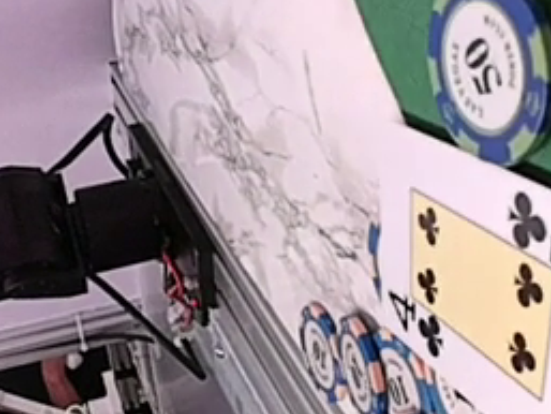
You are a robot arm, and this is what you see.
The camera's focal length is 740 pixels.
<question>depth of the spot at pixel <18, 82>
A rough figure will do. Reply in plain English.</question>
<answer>Approximately 26 inches.</answer>
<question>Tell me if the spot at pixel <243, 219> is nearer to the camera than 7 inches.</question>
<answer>no</answer>
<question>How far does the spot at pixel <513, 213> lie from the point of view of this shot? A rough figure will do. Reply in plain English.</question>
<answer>6 inches, roughly.</answer>
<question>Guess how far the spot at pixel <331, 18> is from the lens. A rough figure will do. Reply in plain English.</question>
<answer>Maybe 9 inches.</answer>
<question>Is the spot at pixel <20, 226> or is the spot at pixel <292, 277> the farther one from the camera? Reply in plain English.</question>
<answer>The spot at pixel <20, 226> is farther.</answer>
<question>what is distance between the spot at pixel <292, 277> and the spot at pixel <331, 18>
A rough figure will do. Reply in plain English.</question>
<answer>Best guess: 5 inches.</answer>
